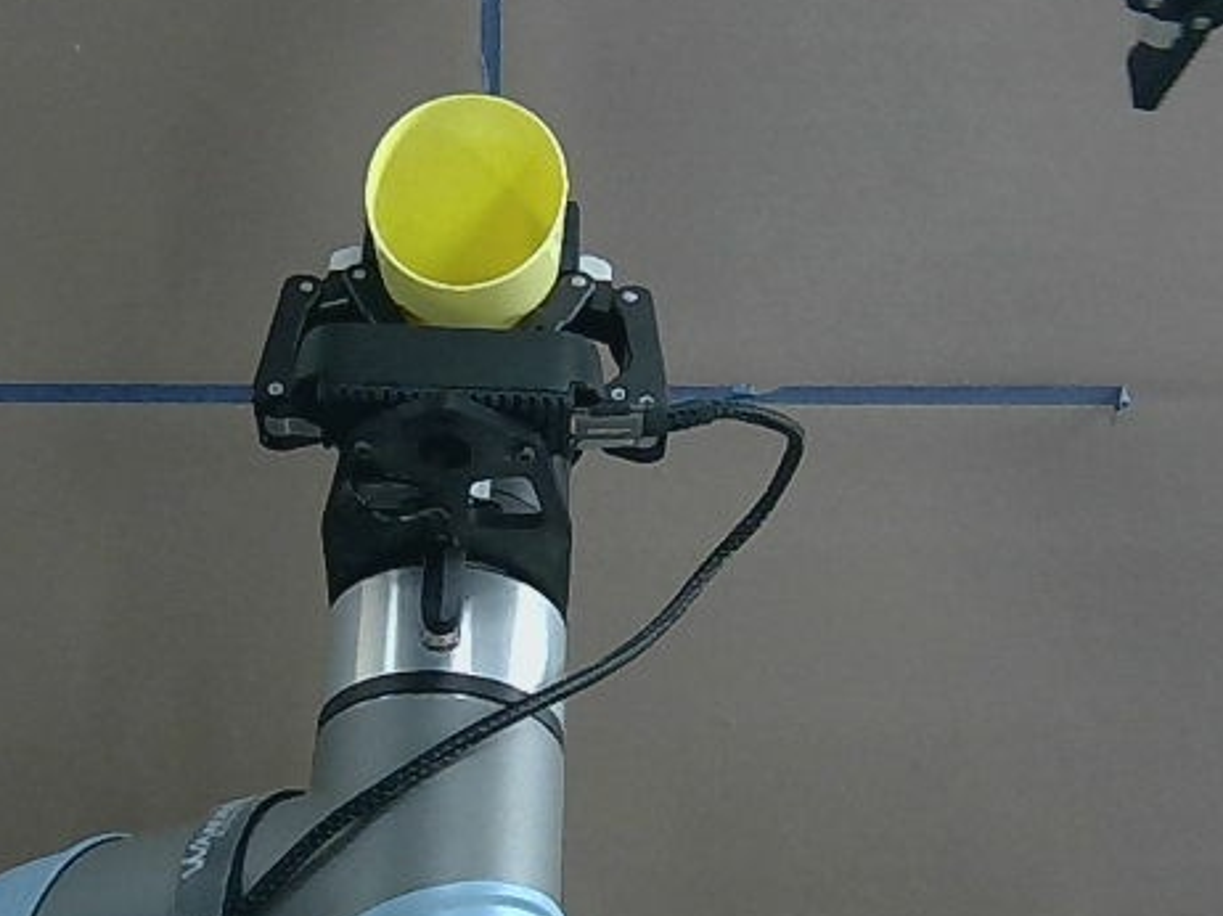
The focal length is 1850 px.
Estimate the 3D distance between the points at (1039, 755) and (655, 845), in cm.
17.9
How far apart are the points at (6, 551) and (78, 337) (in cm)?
11.5
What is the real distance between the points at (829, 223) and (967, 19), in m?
0.15
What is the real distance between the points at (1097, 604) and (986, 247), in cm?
19.6
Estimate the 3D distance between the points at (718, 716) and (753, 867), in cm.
7.1
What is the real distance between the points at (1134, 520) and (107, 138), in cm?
54.4
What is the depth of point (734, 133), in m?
0.95
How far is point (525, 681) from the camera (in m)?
0.54
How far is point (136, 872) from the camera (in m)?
0.55
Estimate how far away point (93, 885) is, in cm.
55.3
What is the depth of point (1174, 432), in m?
0.89
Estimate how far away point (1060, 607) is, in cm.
86.0
